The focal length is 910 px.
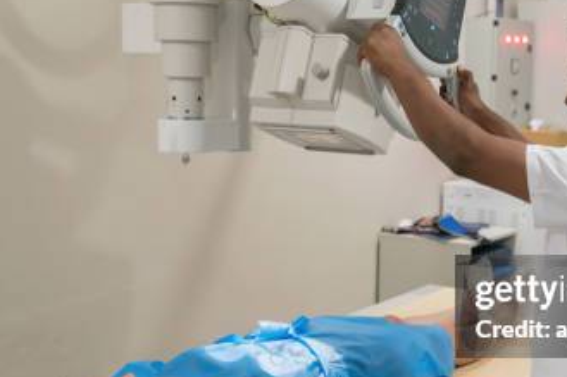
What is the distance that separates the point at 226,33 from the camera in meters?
1.67

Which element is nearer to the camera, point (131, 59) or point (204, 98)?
point (204, 98)

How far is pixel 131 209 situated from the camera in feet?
9.07

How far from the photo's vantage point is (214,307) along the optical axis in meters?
3.11

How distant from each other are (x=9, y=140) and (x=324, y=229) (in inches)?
60.3

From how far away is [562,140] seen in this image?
395 centimetres

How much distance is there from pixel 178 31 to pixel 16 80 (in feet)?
2.98

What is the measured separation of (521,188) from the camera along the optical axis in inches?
53.5

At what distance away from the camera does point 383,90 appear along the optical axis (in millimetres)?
1488

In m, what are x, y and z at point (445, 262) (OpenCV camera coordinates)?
(0.69, 0.31, 3.82)

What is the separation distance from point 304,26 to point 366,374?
0.92m

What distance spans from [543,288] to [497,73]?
9.45ft

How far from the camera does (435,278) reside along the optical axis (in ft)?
12.7

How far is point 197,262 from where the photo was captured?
302 centimetres

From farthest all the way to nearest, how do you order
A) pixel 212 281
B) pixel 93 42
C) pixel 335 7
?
1. pixel 212 281
2. pixel 93 42
3. pixel 335 7

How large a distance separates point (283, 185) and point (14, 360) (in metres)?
1.24

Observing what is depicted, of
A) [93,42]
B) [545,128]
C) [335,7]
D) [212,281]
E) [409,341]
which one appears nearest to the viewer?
[335,7]

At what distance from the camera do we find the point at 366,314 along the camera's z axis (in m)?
2.72

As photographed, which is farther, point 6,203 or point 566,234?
point 6,203

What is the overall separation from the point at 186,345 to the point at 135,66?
92cm

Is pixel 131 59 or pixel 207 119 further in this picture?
pixel 131 59

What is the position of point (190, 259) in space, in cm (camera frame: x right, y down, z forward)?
(-30, 23, 299)

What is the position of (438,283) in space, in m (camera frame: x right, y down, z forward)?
(0.66, 0.41, 3.86)
